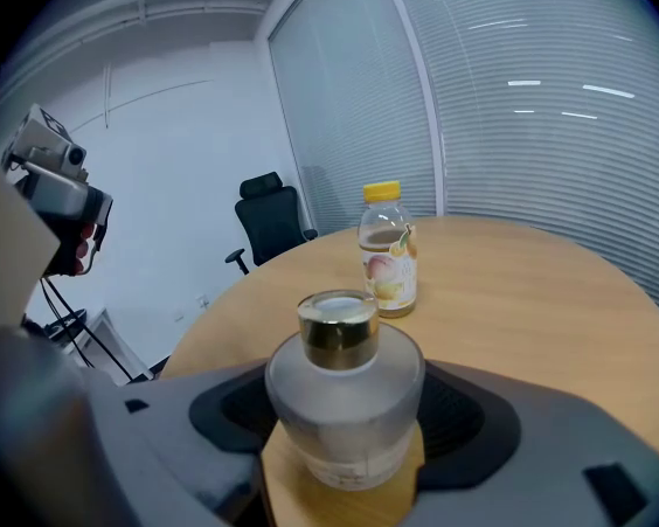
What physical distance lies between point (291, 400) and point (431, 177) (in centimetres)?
82.1

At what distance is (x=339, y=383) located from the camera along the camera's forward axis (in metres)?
0.067

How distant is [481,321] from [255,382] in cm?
25.0

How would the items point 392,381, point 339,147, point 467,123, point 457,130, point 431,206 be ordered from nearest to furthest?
point 392,381
point 467,123
point 457,130
point 431,206
point 339,147

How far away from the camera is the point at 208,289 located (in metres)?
1.367

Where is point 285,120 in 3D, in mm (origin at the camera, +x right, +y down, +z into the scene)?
(-360, -1104, 1161)

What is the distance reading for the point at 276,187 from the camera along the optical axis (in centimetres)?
136.6

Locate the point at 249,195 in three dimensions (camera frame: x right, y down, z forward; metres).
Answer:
(-0.650, -0.546, 1.337)

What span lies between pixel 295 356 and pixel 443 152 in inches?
31.47

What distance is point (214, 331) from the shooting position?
0.299 m

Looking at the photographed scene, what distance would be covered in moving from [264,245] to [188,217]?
2.147 feet

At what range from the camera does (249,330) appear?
0.924 feet

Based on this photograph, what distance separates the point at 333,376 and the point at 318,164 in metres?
1.274

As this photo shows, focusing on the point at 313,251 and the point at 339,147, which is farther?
the point at 339,147

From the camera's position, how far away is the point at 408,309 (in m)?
0.218

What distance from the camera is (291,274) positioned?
450mm

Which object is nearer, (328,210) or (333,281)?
(333,281)

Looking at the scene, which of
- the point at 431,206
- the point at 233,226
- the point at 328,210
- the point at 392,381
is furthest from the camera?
the point at 233,226

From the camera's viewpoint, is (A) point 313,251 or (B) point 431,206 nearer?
(A) point 313,251

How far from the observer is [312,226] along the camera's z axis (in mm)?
1516

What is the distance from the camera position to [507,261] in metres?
0.256

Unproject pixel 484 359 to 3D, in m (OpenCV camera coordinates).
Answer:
(0.160, 0.101, 0.130)

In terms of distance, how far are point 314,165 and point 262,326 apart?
117.0cm
